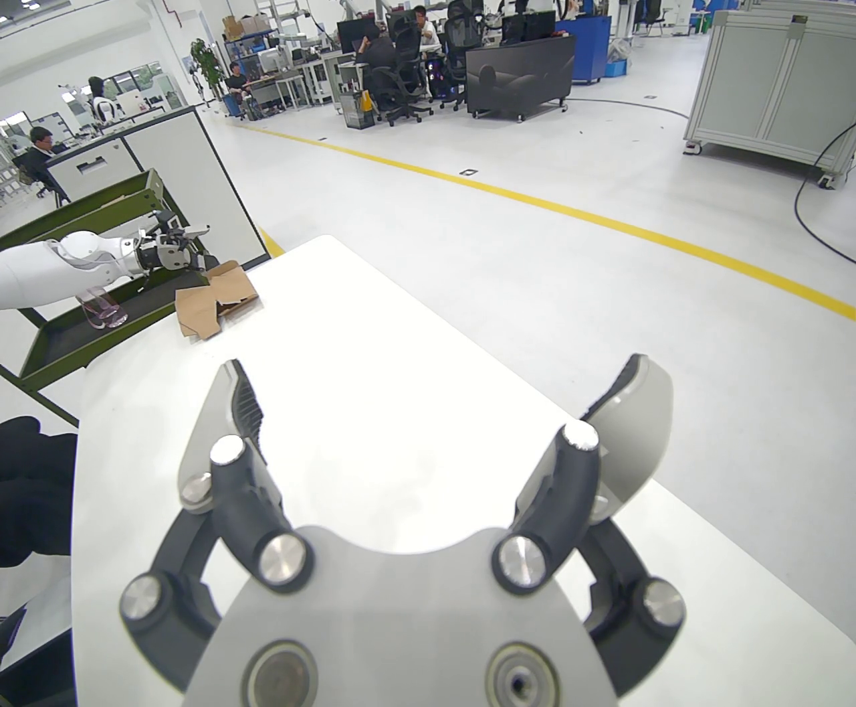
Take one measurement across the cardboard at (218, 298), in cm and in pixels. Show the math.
Actual size ≈ 15.2 cm
Edges: (179, 322), (249, 280)
Size in the image = sqrt((249 - 179)^2 + (322 - 280)^2) = 82 px
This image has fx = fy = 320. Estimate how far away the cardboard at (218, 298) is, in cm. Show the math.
Distance from the camera = focal length * actual size / size in the image = 320 * 15.2 / 82 = 59.3 cm
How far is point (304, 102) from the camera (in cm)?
429.2
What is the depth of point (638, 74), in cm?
383.5
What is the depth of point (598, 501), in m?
0.077
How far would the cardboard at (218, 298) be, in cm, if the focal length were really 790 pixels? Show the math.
Distance from the camera = focal length * actual size / size in the image = 790 * 15.2 / 82 = 146.4 cm
